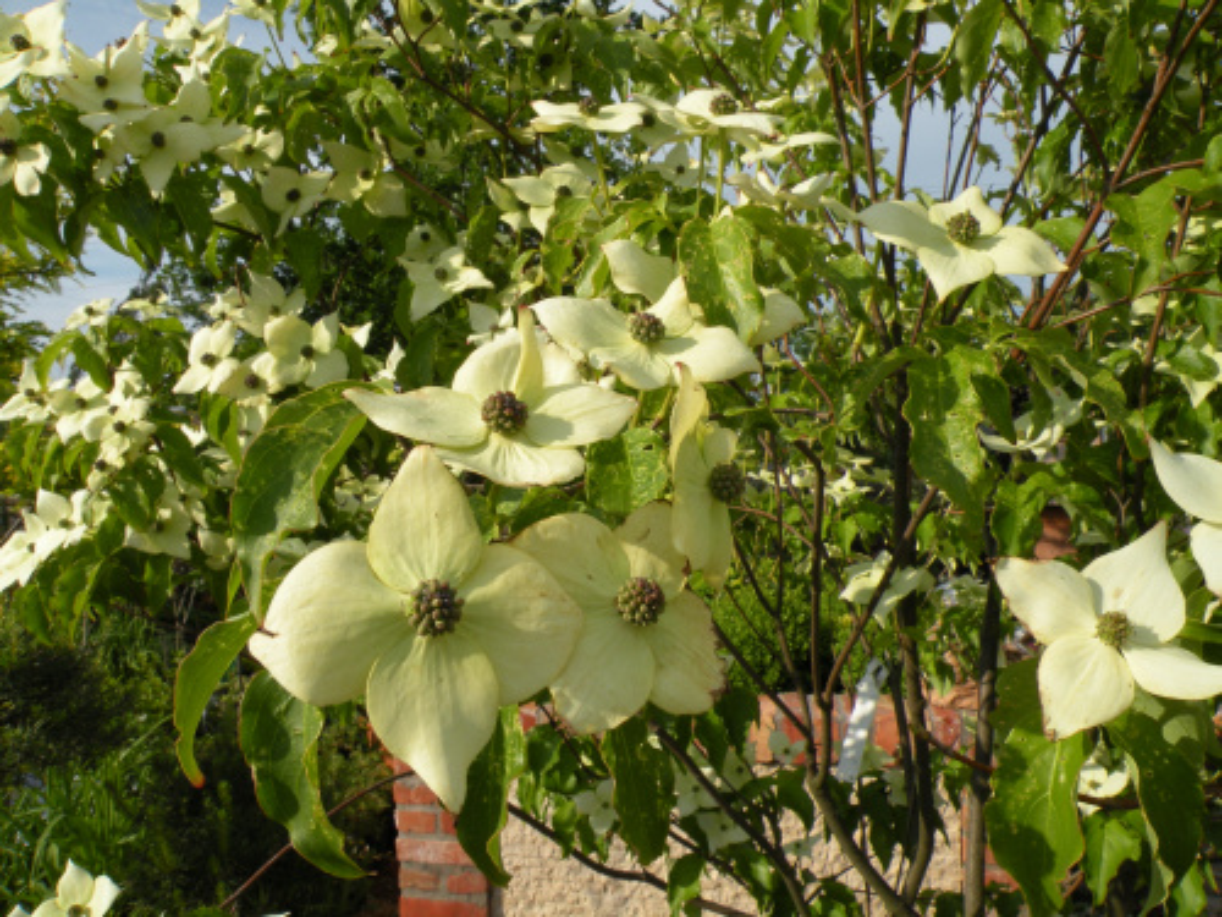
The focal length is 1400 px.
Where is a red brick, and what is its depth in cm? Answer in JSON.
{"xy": [431, 852], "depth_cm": 364.5}
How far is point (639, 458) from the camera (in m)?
1.181
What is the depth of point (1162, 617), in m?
1.231
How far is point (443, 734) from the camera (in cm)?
103.9
